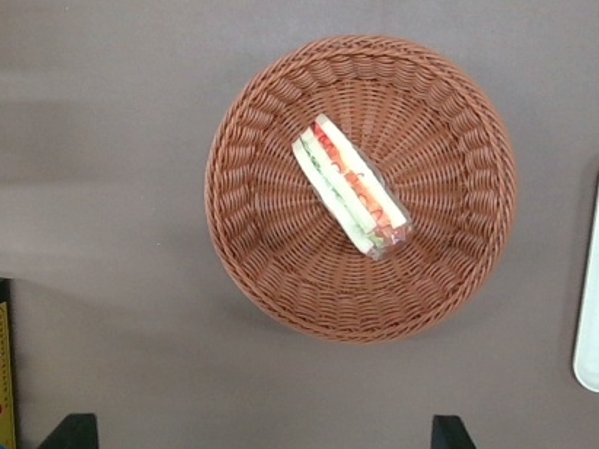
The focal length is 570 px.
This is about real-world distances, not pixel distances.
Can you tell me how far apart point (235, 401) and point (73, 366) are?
192mm

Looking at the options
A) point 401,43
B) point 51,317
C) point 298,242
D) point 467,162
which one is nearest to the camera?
point 401,43

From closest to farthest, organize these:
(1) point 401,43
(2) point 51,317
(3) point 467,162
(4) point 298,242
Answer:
(1) point 401,43, (3) point 467,162, (4) point 298,242, (2) point 51,317

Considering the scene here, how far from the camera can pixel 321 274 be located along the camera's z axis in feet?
1.954

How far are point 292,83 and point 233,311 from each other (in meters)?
0.253

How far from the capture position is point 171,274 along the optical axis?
0.622 metres

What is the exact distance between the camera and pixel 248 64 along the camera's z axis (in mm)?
573

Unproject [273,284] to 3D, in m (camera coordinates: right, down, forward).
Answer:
(-0.027, 0.063, 0.581)

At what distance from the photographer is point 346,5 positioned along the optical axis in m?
0.555

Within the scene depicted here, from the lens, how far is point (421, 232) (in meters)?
0.576

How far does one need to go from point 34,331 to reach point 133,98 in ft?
0.955

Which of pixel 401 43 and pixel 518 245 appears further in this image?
pixel 518 245

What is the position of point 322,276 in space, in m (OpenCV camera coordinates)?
(0.025, 0.055, 0.596)

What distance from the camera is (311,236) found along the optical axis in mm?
589

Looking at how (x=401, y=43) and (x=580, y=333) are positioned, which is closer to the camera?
(x=401, y=43)

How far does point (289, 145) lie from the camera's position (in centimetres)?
57.0

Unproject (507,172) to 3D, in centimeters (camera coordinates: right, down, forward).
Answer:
(19.2, -4.7, 51.6)

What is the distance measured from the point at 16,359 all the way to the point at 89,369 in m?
0.087

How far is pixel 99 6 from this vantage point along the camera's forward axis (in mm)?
574

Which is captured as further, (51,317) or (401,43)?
(51,317)

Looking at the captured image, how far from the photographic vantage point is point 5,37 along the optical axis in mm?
587

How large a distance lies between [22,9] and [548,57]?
526 mm

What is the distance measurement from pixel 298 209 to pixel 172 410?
283 mm
